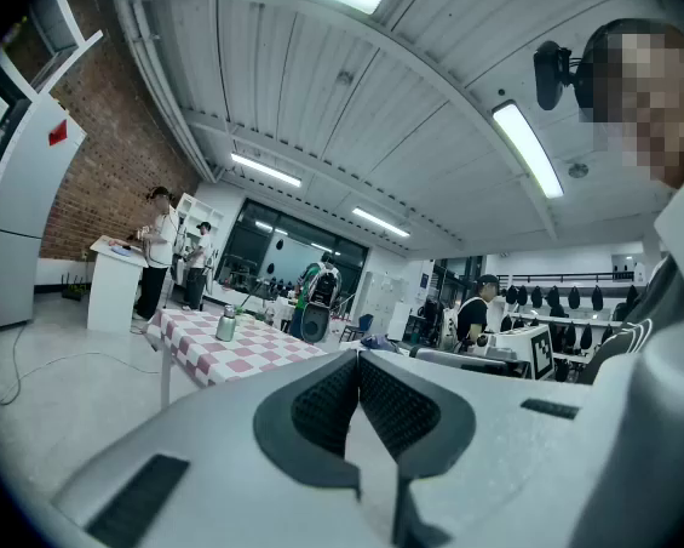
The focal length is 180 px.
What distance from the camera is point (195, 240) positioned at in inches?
126.38

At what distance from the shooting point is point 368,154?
206.8cm

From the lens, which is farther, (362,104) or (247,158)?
(247,158)

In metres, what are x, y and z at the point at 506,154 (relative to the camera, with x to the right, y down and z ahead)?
(1.483, -1.066, 1.080)

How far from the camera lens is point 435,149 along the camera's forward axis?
5.305 ft

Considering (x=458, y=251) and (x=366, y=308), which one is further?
(x=366, y=308)

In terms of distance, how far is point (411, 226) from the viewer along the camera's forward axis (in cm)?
354.8

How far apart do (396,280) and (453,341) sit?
11.113 feet

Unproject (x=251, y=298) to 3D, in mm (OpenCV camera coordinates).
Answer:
(-2079, 584, 3988)

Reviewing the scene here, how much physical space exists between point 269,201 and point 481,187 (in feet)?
13.786

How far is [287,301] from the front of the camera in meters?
2.660

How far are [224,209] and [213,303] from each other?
2.158 m

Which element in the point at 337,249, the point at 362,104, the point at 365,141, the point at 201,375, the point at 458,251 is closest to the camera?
the point at 201,375

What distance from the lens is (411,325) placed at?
523.9 centimetres

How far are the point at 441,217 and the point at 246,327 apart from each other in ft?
10.877

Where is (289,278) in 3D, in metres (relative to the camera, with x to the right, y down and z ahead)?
(-1.304, 0.112, 4.516)

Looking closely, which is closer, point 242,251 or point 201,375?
point 201,375

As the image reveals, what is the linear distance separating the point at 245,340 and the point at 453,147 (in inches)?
94.80

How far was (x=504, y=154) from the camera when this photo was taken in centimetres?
109.3

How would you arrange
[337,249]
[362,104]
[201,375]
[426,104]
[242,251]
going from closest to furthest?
[201,375]
[426,104]
[362,104]
[242,251]
[337,249]

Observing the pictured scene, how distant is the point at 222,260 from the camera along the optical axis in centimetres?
394.1

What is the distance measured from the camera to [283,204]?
13.315ft

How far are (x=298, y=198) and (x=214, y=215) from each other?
189.6cm
